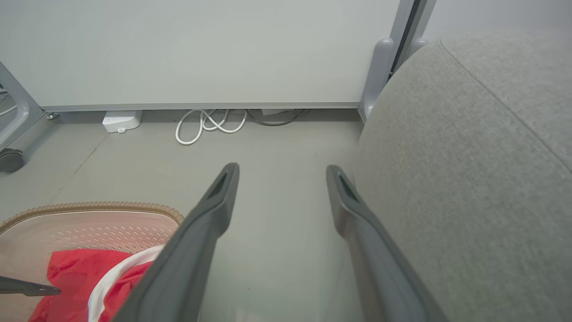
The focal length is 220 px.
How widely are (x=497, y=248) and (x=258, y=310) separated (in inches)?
13.23

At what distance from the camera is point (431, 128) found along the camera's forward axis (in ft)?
0.593

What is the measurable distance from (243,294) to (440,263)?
312 millimetres

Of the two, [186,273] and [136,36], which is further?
[136,36]

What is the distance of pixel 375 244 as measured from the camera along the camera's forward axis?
66 mm

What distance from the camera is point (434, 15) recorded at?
16.75 inches

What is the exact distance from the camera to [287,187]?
49.9 cm

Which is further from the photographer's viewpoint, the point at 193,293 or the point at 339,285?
the point at 339,285

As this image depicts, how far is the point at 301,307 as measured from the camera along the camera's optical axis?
343 millimetres

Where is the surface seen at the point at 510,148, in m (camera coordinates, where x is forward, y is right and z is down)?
(0.123, 0.134, -0.007)

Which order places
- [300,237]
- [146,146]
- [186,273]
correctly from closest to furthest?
[186,273]
[300,237]
[146,146]

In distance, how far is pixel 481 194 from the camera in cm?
12.8

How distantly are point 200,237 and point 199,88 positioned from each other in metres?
0.558

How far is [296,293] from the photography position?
35.6 centimetres

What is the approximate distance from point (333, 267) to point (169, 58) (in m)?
0.561

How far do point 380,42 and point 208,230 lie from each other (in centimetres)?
53.2

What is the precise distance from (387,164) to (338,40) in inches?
13.62

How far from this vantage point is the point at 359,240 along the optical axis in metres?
0.069

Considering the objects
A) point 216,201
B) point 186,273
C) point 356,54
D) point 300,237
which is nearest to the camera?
point 186,273

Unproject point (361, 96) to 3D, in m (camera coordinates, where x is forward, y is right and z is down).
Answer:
(0.569, 0.201, -0.167)

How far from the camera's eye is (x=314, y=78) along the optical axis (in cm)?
53.2

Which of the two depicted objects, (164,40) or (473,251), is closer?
(473,251)

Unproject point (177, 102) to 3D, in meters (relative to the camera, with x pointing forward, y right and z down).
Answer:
(0.583, -0.287, -0.154)
